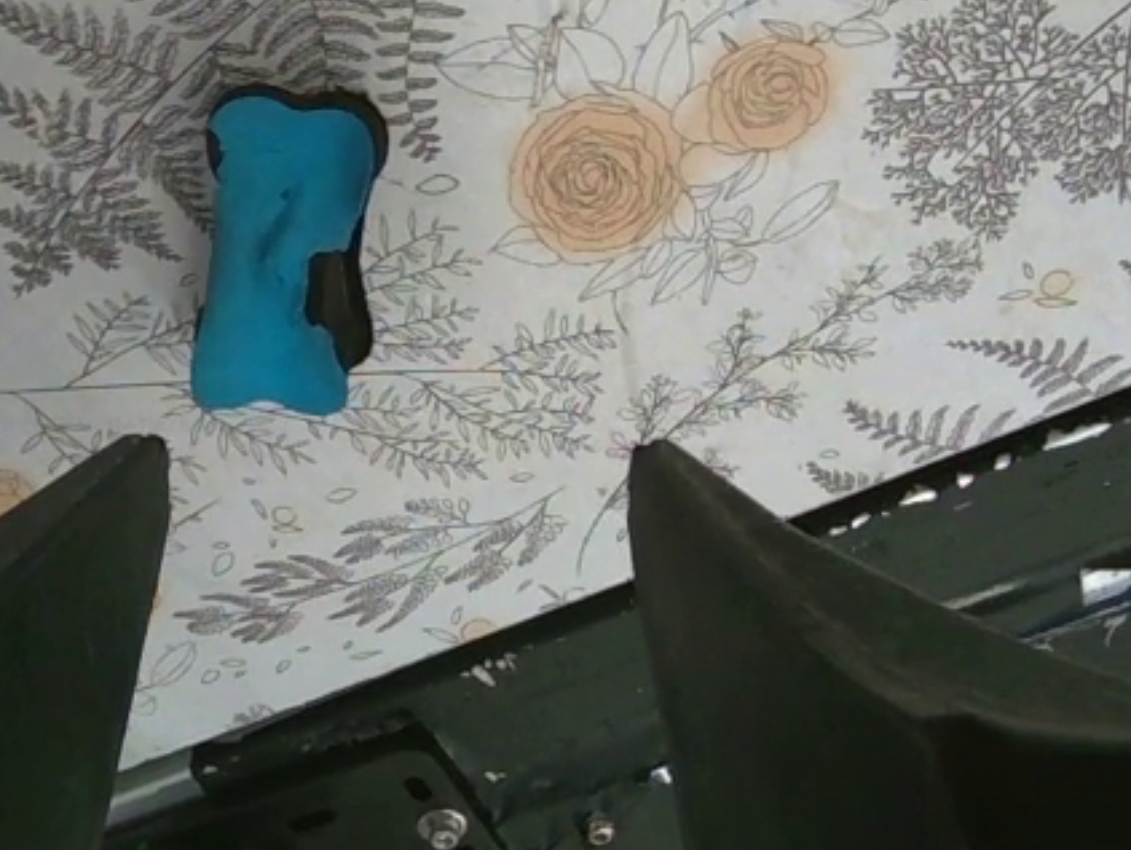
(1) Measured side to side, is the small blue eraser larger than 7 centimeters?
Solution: No.
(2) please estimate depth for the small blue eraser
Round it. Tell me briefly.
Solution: About 24 centimeters from the camera.
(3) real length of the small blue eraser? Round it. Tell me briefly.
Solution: Maybe 7 centimeters.
